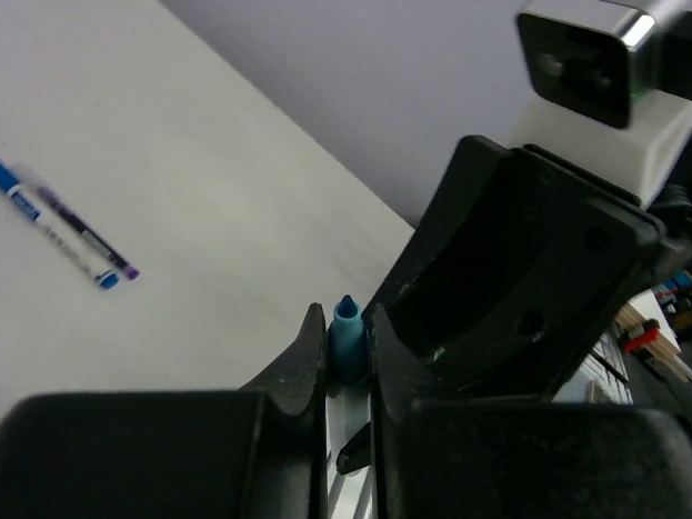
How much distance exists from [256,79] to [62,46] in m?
0.336

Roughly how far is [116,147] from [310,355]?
0.463 metres

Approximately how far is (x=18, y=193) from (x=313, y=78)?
0.523m

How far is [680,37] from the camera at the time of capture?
11.1 cm

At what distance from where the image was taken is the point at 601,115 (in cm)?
13.9

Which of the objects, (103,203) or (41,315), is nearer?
(41,315)

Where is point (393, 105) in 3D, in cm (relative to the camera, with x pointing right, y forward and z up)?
(8.2, 74.3, 26.4)

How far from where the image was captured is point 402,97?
0.732m

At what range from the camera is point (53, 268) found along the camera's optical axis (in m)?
0.353

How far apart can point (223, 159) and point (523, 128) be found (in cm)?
46.5

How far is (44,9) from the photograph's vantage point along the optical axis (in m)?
0.532

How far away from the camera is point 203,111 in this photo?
0.602 metres

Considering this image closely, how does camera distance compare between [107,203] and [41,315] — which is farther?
[107,203]

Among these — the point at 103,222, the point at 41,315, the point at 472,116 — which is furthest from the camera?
the point at 472,116

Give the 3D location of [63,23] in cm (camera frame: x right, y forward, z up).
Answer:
(-34.6, 53.6, 28.9)

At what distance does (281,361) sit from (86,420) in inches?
2.51

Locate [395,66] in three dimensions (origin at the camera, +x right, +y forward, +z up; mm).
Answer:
(82, 709, 316)

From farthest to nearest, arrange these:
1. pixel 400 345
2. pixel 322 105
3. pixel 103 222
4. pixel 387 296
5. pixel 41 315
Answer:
1. pixel 322 105
2. pixel 103 222
3. pixel 41 315
4. pixel 387 296
5. pixel 400 345

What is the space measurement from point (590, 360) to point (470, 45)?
2.172 feet

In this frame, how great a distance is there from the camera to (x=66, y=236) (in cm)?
36.5

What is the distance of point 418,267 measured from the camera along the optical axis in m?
0.166

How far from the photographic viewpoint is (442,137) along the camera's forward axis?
0.745m

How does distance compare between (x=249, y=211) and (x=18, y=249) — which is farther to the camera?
(x=249, y=211)
